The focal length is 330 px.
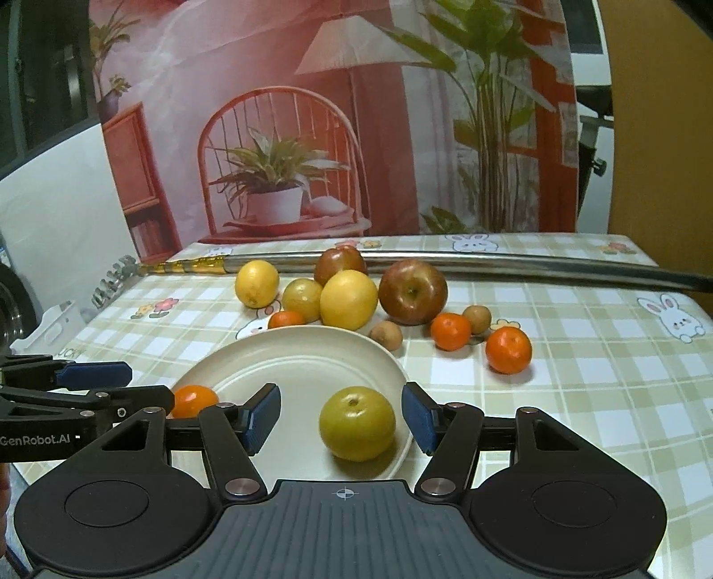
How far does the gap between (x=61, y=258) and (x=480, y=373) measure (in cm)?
168.1

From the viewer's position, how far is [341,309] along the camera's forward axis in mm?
325

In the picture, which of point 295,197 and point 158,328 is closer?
point 158,328

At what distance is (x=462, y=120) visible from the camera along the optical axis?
23.81 inches

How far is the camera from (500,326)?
0.312m

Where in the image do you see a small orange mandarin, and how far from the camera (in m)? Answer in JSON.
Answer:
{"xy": [193, 399], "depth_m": 0.213}

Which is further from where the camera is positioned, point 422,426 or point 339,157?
point 339,157

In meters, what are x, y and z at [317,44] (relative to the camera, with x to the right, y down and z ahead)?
(-0.061, -0.586, 0.558)

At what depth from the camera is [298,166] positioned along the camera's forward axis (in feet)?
2.399

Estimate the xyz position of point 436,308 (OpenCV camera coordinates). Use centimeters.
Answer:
(8.8, -0.2, 31.6)

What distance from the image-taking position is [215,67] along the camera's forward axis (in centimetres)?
60.5

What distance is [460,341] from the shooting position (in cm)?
28.4

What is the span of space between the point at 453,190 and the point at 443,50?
1.080 feet

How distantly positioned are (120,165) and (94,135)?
48.5cm

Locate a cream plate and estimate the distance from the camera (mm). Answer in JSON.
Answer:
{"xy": [285, 356], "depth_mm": 308}

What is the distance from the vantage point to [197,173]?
772 millimetres

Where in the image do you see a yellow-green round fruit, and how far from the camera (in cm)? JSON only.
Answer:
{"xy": [357, 422], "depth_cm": 18.9}

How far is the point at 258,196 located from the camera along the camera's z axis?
788 millimetres

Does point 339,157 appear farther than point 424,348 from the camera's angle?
Yes

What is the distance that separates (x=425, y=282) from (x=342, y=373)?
116 millimetres
